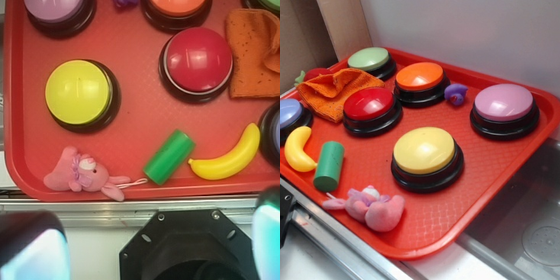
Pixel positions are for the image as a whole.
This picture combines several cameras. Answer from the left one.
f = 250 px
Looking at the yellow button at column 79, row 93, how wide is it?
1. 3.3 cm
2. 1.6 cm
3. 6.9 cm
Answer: 3.
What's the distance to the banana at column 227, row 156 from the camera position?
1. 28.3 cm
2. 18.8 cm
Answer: 1.
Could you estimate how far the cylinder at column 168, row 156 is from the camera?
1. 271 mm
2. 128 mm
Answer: 1.
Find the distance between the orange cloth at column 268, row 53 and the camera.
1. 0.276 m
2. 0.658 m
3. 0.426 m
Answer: 1.
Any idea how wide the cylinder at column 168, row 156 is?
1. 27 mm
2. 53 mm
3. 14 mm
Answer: 1.
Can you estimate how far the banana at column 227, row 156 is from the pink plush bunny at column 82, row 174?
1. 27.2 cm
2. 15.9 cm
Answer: 2.
